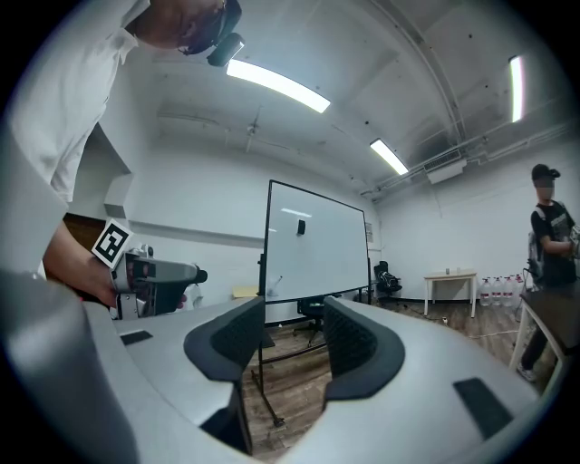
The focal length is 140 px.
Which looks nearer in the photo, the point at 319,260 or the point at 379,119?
the point at 319,260

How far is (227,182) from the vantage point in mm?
2150

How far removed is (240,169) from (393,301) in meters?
4.955

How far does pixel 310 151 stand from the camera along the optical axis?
2.573m

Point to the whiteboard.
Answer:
(314,239)

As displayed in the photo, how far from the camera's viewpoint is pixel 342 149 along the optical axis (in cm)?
259.5

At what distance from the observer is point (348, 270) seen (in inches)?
50.25

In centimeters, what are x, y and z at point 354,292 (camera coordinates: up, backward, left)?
(-156.9, -308.0, -160.0)

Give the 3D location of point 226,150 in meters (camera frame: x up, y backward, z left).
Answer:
(1.482, -2.225, 1.216)

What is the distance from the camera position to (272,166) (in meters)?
2.615

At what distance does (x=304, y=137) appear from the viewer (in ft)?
7.663

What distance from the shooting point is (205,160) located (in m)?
2.023

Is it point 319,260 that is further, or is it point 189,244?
point 189,244

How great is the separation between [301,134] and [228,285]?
292.0 centimetres

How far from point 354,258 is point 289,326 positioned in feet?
5.833

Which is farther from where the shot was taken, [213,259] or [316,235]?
[213,259]

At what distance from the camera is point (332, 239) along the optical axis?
1.245 meters

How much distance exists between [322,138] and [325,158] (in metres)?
0.485
